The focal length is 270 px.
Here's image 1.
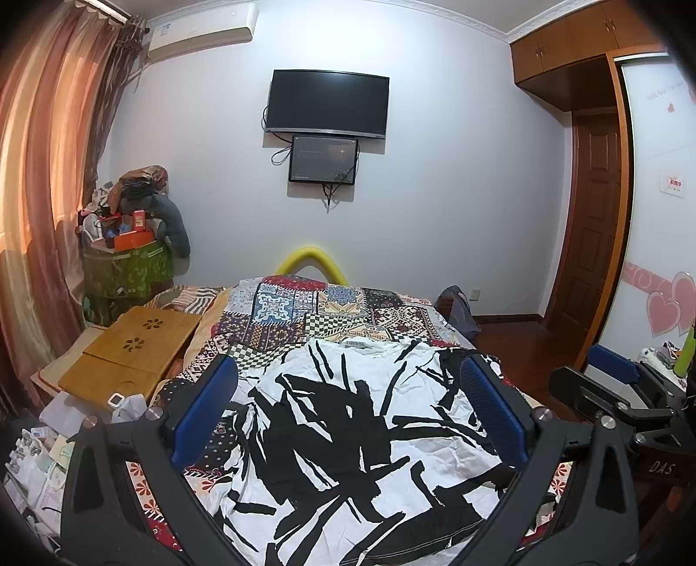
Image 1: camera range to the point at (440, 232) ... 172 cm
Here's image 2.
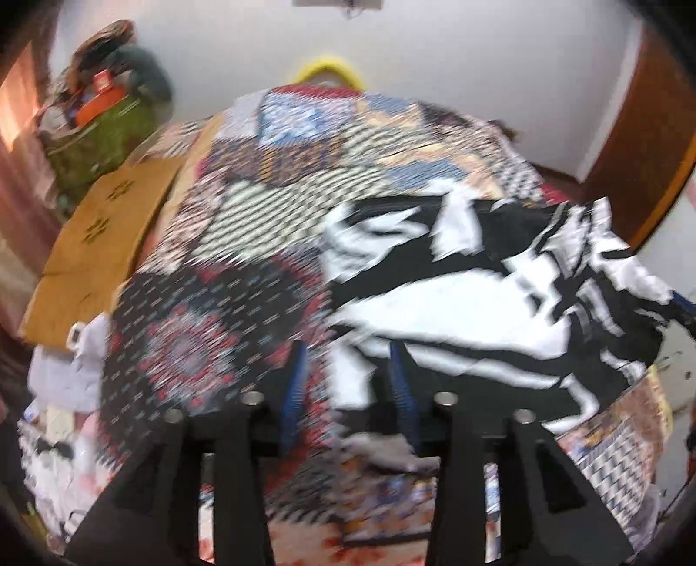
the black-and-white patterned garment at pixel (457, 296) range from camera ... 21 cm
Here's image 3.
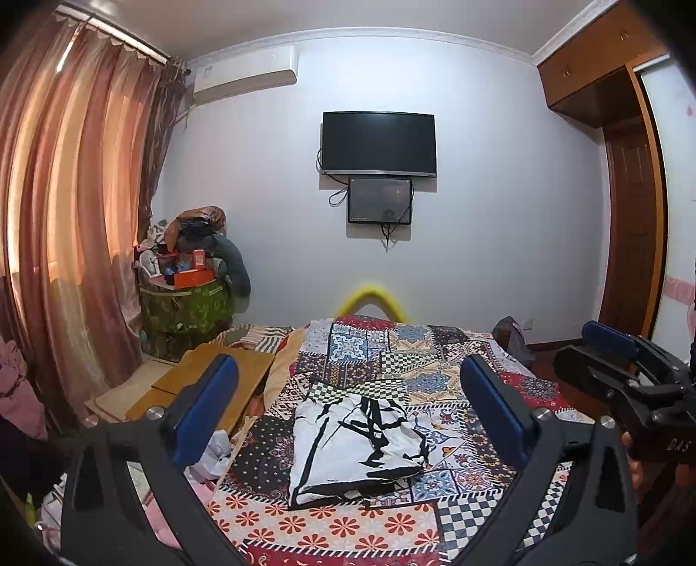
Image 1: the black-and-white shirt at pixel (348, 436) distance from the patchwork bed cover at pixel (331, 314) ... 55 cm
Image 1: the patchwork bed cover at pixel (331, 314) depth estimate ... 87 cm
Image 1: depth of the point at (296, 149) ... 139 cm
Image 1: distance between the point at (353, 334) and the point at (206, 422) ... 64 cm
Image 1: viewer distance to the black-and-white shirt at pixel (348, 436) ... 33 cm
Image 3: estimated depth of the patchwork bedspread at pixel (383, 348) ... 90 cm
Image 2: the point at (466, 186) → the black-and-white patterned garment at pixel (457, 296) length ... 21 cm
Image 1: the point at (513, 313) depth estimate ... 204 cm
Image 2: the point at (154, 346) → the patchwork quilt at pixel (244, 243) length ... 18 cm
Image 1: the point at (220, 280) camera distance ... 167 cm
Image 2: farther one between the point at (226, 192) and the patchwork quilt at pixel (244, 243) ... The point at (226, 192)
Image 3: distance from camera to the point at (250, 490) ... 32 cm
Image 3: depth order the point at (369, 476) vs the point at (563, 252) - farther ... The point at (563, 252)
